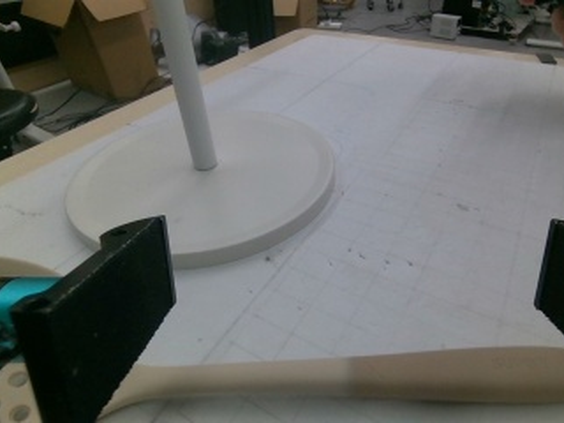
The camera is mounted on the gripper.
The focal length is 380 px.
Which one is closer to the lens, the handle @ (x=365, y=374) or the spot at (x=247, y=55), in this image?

the handle @ (x=365, y=374)

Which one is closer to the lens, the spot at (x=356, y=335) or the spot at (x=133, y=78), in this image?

the spot at (x=356, y=335)

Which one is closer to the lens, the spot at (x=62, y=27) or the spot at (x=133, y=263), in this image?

the spot at (x=133, y=263)

